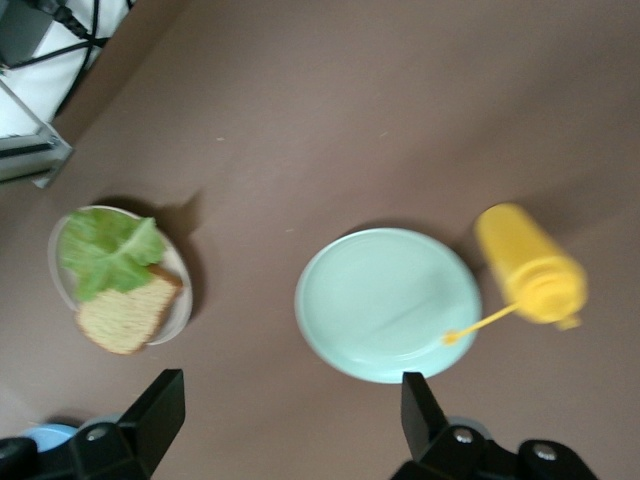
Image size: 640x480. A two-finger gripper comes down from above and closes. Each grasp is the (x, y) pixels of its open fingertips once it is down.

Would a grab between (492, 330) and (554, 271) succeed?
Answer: No

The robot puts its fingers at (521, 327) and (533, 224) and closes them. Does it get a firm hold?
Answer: Yes

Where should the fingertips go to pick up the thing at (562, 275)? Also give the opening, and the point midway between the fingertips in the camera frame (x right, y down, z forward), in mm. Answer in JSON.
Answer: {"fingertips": [[493, 299], [585, 254]], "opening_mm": 68, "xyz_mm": [157, 26, 281]}

